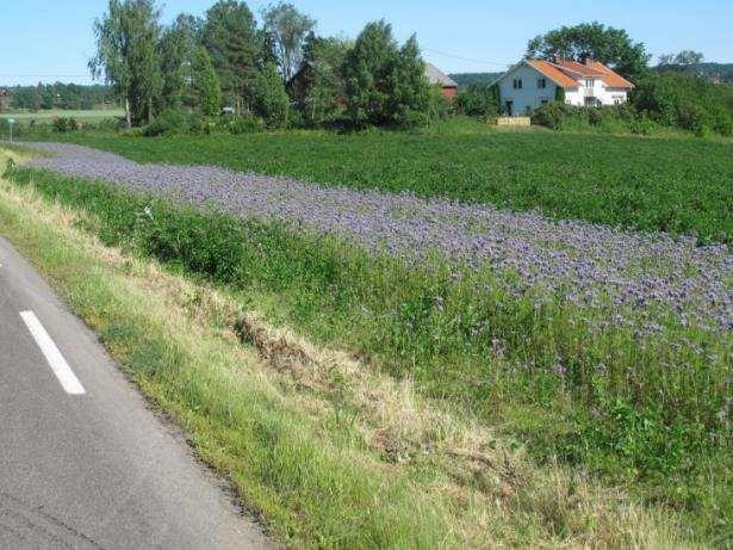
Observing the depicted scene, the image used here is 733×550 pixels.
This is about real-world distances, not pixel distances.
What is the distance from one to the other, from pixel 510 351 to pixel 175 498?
3996 millimetres

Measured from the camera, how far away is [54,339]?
28.1 ft

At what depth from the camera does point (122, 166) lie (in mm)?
27375

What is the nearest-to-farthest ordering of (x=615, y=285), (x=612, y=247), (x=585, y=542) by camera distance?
(x=585, y=542), (x=615, y=285), (x=612, y=247)

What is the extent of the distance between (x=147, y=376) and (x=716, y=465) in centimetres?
435

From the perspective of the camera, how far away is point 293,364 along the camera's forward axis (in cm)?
791

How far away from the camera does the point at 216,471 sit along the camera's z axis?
5.27 meters

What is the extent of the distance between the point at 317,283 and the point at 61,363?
406 cm

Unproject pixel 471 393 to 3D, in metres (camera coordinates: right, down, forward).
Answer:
(0.87, 0.97, 7.24)

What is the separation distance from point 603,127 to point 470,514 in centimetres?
7329

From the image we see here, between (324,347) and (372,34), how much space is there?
69437 millimetres

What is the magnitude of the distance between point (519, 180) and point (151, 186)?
11.0 meters

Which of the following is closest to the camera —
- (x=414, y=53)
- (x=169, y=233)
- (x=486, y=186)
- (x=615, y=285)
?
(x=615, y=285)

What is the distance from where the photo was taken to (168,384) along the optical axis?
22.6 feet

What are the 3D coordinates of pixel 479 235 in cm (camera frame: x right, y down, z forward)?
(155, -54, 1199)

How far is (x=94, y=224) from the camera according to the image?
54.9ft

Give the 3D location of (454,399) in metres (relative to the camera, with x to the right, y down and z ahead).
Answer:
(0.73, 1.02, 7.23)

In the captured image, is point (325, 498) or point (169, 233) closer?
point (325, 498)

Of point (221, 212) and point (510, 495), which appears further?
point (221, 212)

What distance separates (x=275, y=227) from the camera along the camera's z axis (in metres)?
13.2

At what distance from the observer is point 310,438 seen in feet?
18.7

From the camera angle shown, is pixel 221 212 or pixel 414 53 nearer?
pixel 221 212

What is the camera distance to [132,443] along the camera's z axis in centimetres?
572
